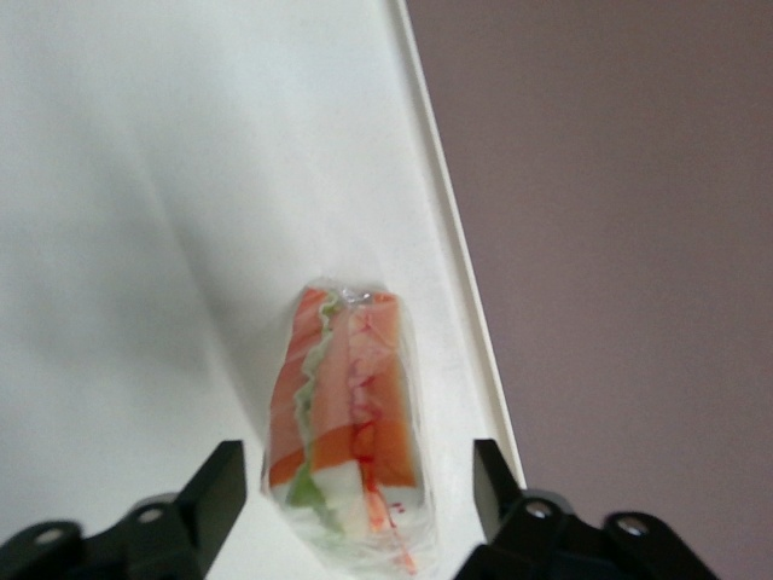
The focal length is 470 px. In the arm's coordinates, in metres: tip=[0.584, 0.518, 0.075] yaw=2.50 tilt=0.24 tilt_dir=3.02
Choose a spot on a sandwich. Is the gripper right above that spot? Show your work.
Sandwich: at (344, 399)
Where the gripper would land: (362, 450)
Gap right in the picture ~ -0.007 m
Gap up in the picture ~ 0.019 m
Picture right, in the arm's axes = (cos(yaw), sin(yaw)) = (cos(2.50), sin(2.50)) = (-0.801, 0.598)
Picture up, in the arm's axes = (-sin(yaw), cos(yaw)) = (-0.598, -0.801)
Move = gap right * picture right + gap up * picture up = -0.007 * (-0.801, 0.598) + 0.019 * (-0.598, -0.801) = (-0.006, -0.019) m
New position = tip + move = (0.584, 0.518) + (-0.006, -0.019) = (0.578, 0.499) m
Length of the move = sqrt((-0.006)**2 + (-0.019)**2) = 0.01992 m
Lined up (within 0.02 m)? 0.01992 < 0.02, so yes
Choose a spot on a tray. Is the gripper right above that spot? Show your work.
Tray: at (145, 181)
Where the gripper would land: (362, 450)
Gap right in the picture ~ -0.087 m
Gap up in the picture ~ 0.105 m
Picture right, in the arm's axes = (cos(yaw), sin(yaw)) = (cos(2.50), sin(2.50)) = (-0.801, 0.598)
Picture up, in the arm's axes = (-sin(yaw), cos(yaw)) = (-0.598, -0.801)
Move = gap right * picture right + gap up * picture up = -0.087 * (-0.801, 0.598) + 0.105 * (-0.598, -0.801) = (0.007, -0.136) m
New position = tip + move = (0.584, 0.518) + (0.007, -0.136) = (0.591, 0.382) m
Length of the move = sqrt(0.007**2 + (-0.136)**2) = 0.136 m
Lined up (within 0.02 m)? 0.136 >= 0.02, so no
